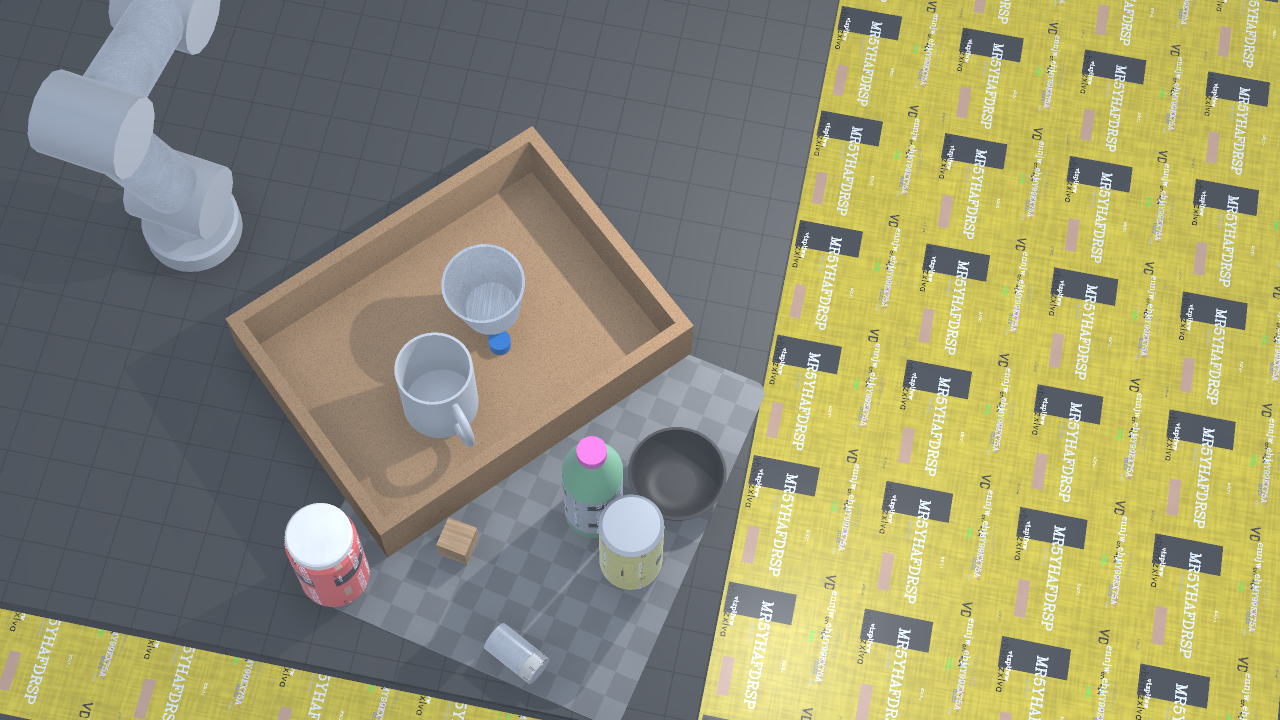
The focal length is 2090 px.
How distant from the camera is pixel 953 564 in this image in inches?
116.71

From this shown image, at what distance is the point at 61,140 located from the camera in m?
1.97

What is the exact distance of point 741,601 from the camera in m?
2.94

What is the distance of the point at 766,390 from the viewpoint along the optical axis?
3.07 meters

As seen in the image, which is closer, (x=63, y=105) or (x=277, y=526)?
(x=63, y=105)

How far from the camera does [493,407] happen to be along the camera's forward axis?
7.457 feet

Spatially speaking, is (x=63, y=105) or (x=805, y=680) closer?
(x=63, y=105)

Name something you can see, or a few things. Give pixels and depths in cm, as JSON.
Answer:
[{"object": "bottle", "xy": [590, 483], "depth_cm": 208.8}, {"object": "cap", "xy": [499, 343], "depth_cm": 228.5}]

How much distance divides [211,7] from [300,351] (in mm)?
382

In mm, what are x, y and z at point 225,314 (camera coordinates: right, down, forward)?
(-459, -50, 2317)

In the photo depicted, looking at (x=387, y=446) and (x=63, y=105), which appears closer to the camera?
(x=63, y=105)

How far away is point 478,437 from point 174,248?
40.1 cm

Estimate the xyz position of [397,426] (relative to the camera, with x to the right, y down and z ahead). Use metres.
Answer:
(-0.262, 0.072, 2.263)

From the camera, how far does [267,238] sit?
235.4 centimetres

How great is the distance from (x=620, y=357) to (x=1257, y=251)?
129.8cm

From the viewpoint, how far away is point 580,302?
232.3 cm

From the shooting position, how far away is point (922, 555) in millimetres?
2969

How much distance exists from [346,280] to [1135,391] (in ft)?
4.28
